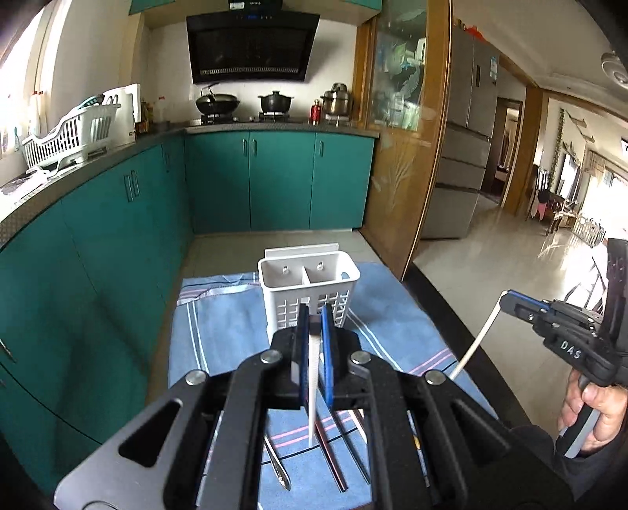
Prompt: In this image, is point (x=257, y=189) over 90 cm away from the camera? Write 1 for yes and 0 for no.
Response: 1

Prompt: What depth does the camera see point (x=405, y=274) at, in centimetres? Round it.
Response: about 136 cm

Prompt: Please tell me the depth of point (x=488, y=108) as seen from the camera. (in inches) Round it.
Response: about 51 in

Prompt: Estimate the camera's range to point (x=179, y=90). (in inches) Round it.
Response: about 54 in

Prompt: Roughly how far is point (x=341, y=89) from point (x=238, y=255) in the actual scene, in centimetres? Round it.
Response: about 147 cm

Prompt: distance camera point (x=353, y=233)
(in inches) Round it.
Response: about 74 in

